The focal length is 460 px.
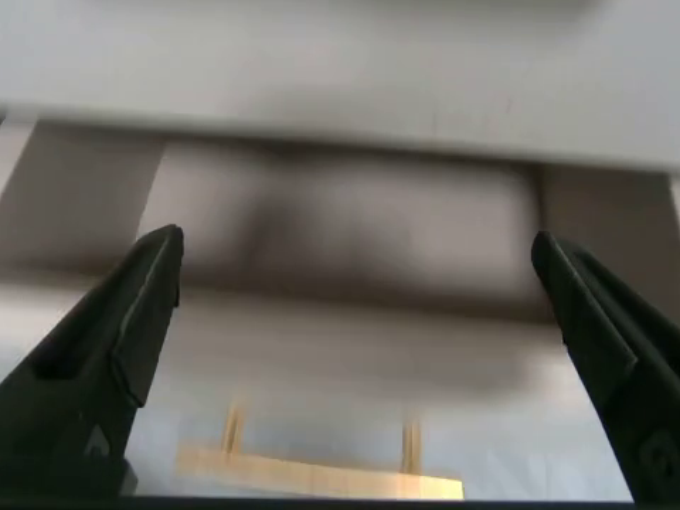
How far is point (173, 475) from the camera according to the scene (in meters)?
0.632

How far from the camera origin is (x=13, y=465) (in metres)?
0.064

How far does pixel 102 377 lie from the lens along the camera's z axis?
0.086 metres

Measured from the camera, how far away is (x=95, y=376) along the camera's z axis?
0.084m

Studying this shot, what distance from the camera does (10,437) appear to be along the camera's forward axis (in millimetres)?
71

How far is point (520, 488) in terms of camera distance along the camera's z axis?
638 millimetres

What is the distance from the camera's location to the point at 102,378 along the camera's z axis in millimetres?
86

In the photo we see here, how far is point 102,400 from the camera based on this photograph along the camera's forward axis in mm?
85

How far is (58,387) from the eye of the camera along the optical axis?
8.1 centimetres
